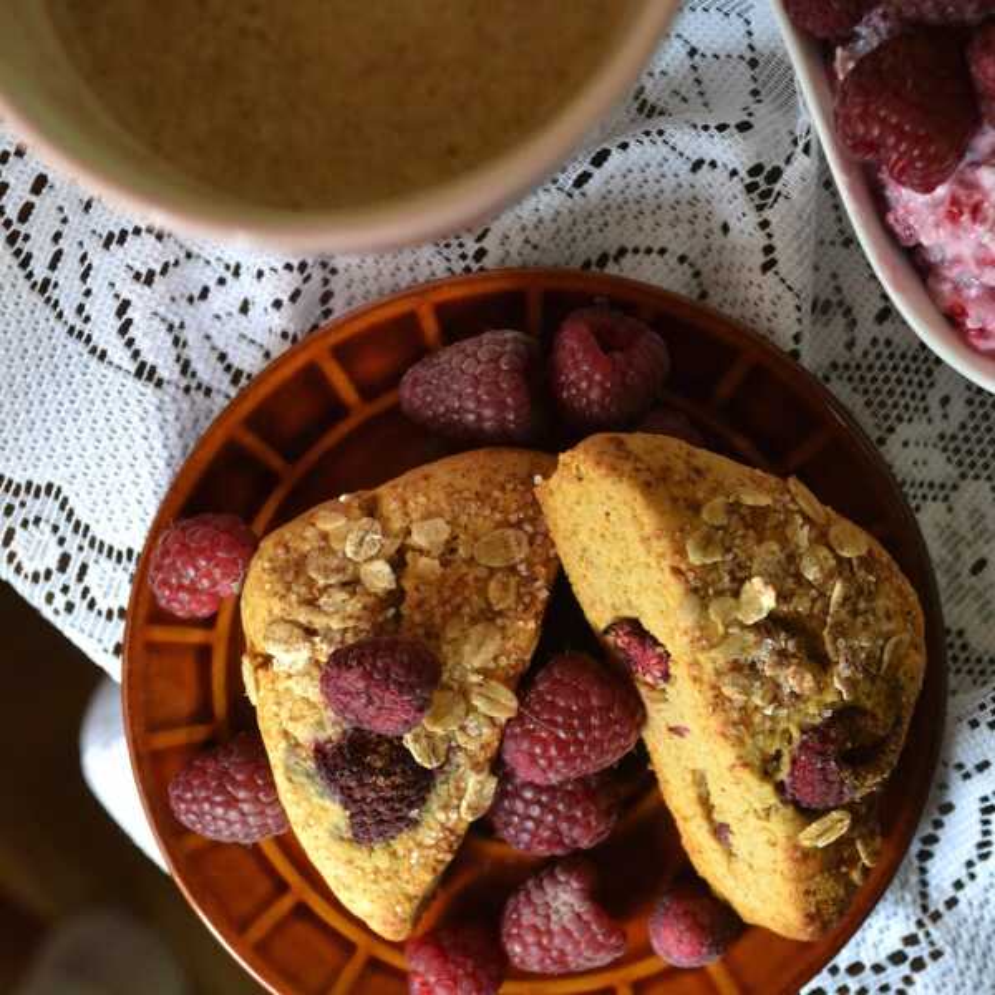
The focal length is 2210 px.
| camera-to-golden brown scone at <747, 659> distance | 41.0 cm |
| camera depth of the raspberry at <909, 108> | 36.0 cm |
| depth reading for pixel <889, 229> | 38.8 cm |
| measured depth of pixel <110, 611> | 47.1 cm |
| pixel <35, 536> z-depth | 46.9 cm |
| est. distance the raspberry at <909, 108> to the golden brown scone at <747, 659> | 10.8 cm |
| pixel <762, 450> range from camera | 45.2 cm |
| estimated 3D distance, pixel <35, 536> to pixel <110, 611> | 2.2 cm |
